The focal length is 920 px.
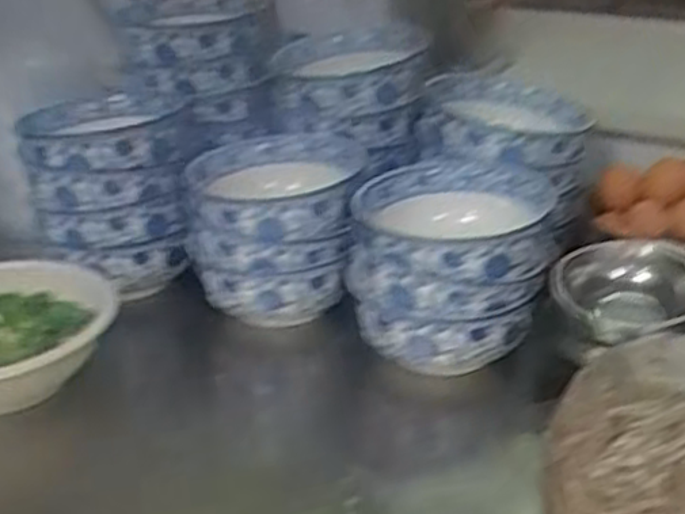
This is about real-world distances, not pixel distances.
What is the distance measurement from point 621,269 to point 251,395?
34.7 cm

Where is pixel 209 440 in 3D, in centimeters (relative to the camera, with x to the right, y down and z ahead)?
(-11.5, 15.9, 79.8)

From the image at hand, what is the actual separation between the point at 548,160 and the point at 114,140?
15.77 inches

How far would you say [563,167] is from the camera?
2.880ft

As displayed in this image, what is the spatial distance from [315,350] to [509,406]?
0.631 ft

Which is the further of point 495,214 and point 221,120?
point 221,120

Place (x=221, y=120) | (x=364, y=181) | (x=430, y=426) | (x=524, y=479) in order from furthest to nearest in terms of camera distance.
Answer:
(x=221, y=120) > (x=364, y=181) > (x=430, y=426) > (x=524, y=479)

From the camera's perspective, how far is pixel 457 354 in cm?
76.3

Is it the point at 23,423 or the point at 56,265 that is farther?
the point at 56,265

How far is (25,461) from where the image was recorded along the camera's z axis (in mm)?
793

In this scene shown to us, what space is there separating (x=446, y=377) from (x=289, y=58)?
1.216 feet

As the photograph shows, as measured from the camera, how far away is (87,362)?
0.762m

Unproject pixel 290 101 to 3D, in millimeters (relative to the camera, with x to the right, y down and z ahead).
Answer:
(-51, -156, 939)

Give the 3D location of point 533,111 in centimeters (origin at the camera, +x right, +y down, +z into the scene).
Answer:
(20.2, -15.3, 98.2)

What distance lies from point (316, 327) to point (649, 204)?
34.0cm

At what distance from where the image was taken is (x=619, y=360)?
0.681 metres

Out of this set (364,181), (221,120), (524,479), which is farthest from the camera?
(221,120)

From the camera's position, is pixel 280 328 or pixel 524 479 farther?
pixel 280 328

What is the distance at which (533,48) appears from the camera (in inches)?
44.66

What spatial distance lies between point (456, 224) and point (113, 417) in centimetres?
34.6

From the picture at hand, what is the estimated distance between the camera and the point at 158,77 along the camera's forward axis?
0.972 metres

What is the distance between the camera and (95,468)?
0.792m

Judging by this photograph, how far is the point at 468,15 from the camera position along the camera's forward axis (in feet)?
3.267
